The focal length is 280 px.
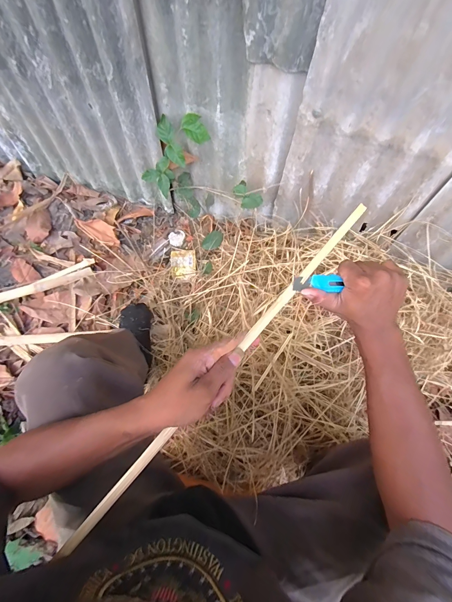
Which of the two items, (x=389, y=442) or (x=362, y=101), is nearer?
(x=389, y=442)

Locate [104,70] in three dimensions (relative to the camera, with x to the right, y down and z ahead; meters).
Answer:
(-0.285, -0.543, 0.660)

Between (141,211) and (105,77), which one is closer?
(105,77)

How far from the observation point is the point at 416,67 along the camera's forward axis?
49.7 cm

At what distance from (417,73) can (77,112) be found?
82.5 centimetres

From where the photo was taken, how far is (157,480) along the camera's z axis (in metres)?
0.482

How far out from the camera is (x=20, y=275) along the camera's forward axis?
3.080 feet

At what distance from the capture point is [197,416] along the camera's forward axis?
0.280 m

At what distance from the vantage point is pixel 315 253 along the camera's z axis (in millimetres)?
769

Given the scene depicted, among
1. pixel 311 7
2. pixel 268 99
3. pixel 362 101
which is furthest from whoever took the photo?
pixel 268 99

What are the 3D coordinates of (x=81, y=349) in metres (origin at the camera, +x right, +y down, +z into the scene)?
(-0.210, 0.070, 0.407)

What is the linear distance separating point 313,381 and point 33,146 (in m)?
1.210

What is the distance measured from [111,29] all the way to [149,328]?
2.227ft

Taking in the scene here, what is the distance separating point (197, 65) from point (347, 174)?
0.431 m

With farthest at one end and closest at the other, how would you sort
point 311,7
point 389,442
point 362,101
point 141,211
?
1. point 141,211
2. point 362,101
3. point 311,7
4. point 389,442

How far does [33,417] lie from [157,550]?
0.253 meters

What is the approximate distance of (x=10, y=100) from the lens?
2.712ft

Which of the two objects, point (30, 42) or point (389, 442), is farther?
point (30, 42)

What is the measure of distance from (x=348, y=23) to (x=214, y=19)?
0.257 meters

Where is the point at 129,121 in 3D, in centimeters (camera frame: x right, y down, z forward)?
(-26.0, -48.1, 75.3)

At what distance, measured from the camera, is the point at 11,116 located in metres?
0.905

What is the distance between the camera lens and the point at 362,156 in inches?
25.40

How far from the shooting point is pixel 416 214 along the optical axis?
0.708 metres
